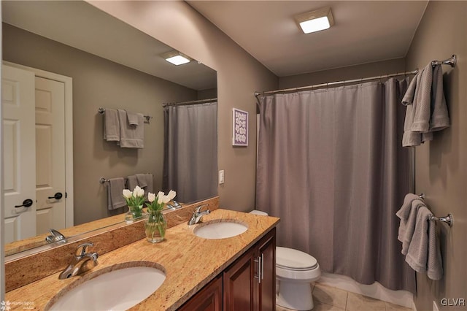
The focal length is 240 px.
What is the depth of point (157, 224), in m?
1.30
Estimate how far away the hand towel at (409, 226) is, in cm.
151.5
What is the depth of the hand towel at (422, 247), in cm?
128.0
